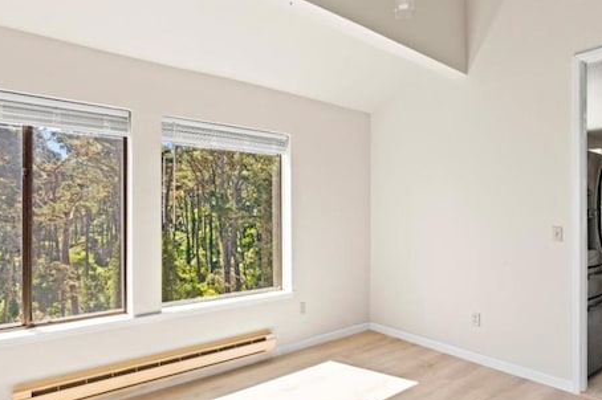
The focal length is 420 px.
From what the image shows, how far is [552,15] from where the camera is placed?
3.08 m

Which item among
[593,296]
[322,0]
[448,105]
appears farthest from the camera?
[448,105]

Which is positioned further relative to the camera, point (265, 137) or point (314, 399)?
point (265, 137)

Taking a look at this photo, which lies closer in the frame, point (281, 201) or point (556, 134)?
point (556, 134)

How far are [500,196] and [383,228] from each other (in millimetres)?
1354

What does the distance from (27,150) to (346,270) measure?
2956 millimetres

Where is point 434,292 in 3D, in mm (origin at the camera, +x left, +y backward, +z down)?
(-1272, -3928, 879)

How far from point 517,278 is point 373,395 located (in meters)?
1.48

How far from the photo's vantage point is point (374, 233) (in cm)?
458

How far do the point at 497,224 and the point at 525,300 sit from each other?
2.08ft

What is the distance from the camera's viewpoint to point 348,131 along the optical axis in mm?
4467

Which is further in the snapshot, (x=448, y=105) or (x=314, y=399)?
(x=448, y=105)

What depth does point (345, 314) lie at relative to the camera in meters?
4.39

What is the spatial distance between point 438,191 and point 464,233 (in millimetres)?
473

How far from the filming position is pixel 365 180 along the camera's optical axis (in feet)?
15.1

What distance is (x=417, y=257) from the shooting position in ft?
13.5

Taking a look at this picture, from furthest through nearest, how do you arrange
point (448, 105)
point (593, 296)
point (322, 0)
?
point (448, 105) > point (593, 296) > point (322, 0)

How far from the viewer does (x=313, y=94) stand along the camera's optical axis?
4.10 meters

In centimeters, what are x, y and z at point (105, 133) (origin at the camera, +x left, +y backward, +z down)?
(137, -306, -47)

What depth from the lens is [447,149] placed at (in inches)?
151

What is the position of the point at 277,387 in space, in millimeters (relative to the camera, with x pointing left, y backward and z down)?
(169, -3130, 1409)

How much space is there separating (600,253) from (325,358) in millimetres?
2476

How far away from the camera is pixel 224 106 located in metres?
3.60
